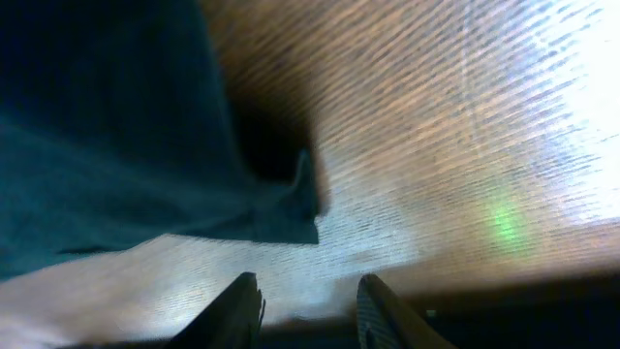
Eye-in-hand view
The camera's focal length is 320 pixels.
what's the real distance the point at (x=607, y=174) to the point at (x=584, y=134) About 1.5 centimeters
what's the real distance the point at (x=104, y=185) to the point at (x=512, y=104) About 12.3 centimeters
what's the real distance the point at (x=491, y=71) to the point at (x=75, y=47) About 9.0 centimeters
Camera distance of the point at (x=584, y=134)? About 6.7 centimeters
From where this photo was taken, how far away is the point at (x=607, y=174)? About 7.2 centimeters
Find the distance between the point at (x=512, y=104) and the camera. About 6.5 centimeters
Find the distance between the point at (x=491, y=71) and the camera. About 6.2 centimeters
How far into the scene is the point at (x=75, y=47), counting from the camera? About 7.1 centimeters
